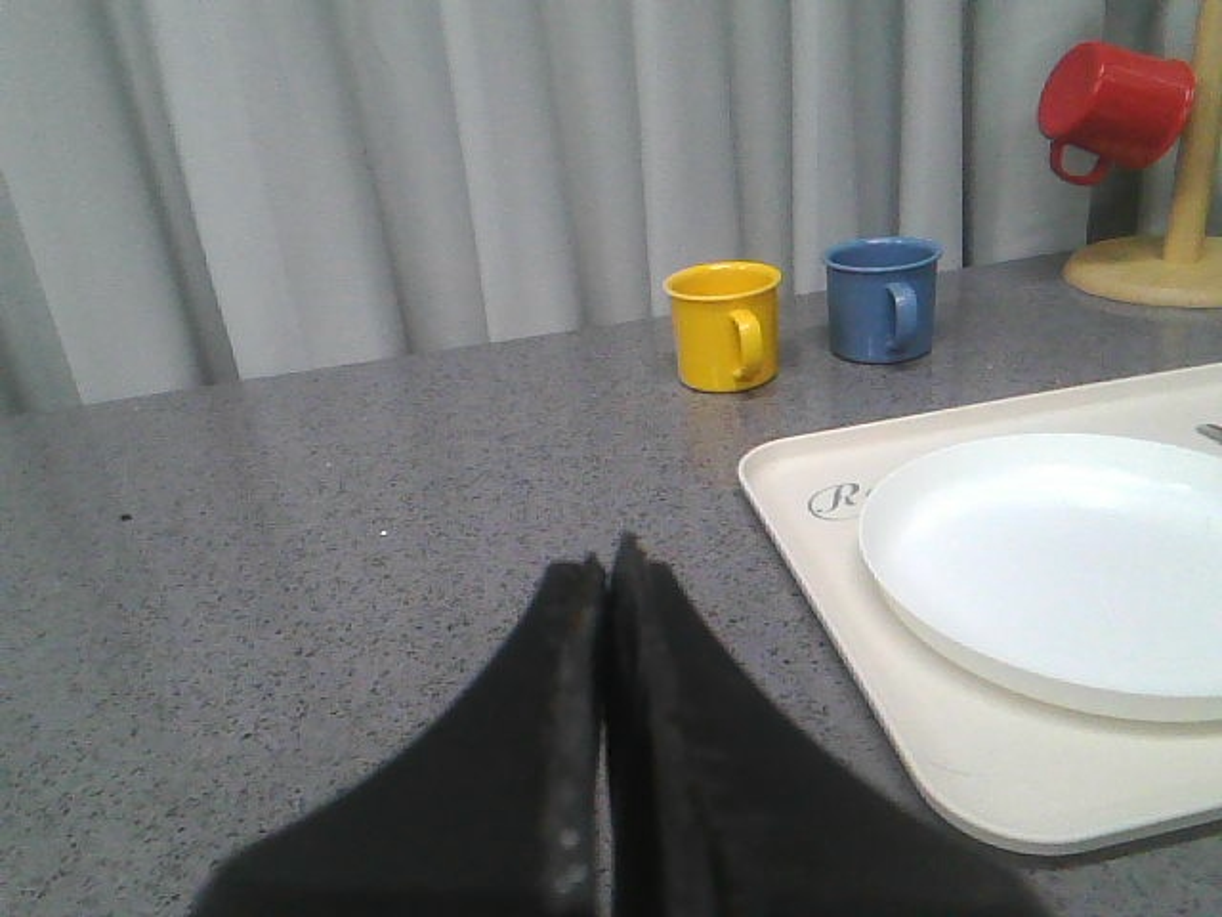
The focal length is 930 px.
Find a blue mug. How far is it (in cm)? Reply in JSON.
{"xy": [881, 277], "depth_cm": 60.6}
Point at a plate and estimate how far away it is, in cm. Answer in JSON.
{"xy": [1051, 558], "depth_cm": 40.9}
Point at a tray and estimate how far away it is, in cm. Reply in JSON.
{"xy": [1028, 774], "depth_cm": 30.6}
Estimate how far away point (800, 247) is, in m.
0.790
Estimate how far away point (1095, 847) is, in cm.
27.6
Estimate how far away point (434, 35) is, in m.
0.684
